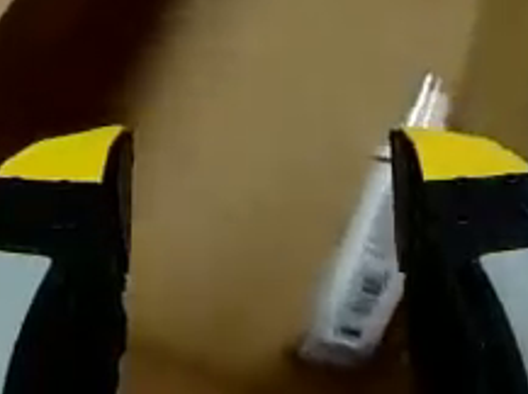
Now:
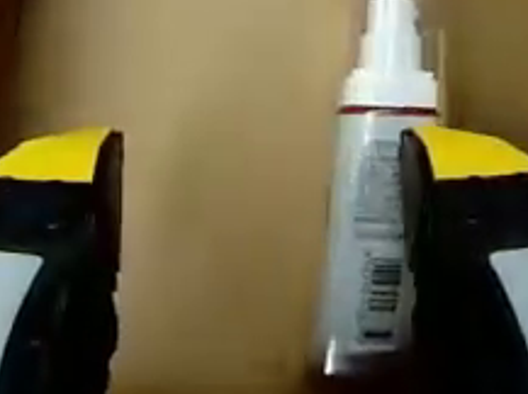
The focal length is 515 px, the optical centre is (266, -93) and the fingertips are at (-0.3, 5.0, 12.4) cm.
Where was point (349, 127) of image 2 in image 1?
[377, 172]
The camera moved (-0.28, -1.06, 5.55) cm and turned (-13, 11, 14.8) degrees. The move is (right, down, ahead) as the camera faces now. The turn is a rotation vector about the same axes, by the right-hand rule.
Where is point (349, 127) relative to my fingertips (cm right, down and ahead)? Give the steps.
Same point in image 1: (377, 172)
Lens distortion: too large to triangulate
Depth by eye ≈ 13.4 cm
Right of the camera ≈ 2.3 cm
Down from the camera ≈ 6.2 cm
Offset = (right, down, depth) − fingertips = (2.3, 6.2, 13.4) − (-0.3, 5.0, 12.4) = (2.6, 1.2, 1.0) cm
Between the fingers? maybe
